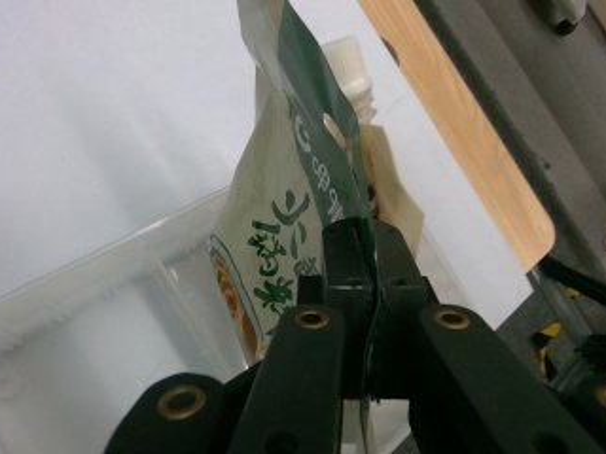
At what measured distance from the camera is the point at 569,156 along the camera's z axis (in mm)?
1367

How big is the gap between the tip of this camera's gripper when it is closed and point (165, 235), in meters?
0.18

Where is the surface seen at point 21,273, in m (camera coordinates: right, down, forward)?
(-0.152, 0.025, 0.228)

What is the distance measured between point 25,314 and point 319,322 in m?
0.21

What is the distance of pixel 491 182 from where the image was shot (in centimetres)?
39.1

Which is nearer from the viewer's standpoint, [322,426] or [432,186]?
[322,426]

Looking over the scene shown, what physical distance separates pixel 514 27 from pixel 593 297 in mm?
990

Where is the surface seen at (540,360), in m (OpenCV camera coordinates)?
(0.664, 0.373, 1.108)

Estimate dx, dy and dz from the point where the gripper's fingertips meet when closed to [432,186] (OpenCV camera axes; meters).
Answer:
(0.095, -0.043, 0.229)

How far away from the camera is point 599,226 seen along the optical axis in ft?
4.36

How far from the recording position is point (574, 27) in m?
1.50

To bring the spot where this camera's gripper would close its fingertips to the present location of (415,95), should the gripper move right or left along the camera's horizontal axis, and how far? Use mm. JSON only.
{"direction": "right", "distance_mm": 86}

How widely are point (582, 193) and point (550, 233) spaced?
3.846 feet

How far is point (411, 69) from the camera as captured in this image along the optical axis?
15.50 inches

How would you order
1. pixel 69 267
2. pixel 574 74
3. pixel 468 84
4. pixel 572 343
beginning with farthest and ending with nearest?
pixel 574 74
pixel 468 84
pixel 572 343
pixel 69 267

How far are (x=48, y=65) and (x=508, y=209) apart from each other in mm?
390

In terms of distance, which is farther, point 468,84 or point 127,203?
point 468,84

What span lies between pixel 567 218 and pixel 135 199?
4.599 feet

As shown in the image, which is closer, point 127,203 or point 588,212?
point 127,203

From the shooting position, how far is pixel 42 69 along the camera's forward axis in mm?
259

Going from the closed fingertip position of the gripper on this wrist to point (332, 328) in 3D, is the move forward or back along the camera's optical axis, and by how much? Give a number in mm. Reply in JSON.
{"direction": "back", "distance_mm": 43}

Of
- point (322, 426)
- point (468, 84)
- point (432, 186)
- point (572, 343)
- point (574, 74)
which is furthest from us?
point (574, 74)

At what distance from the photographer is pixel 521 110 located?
52.74 inches

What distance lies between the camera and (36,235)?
0.23 m

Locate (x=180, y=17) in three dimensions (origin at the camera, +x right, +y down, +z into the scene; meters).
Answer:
(-0.088, -0.151, 0.300)

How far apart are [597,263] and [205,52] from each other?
1.44m

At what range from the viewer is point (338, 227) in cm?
10.5
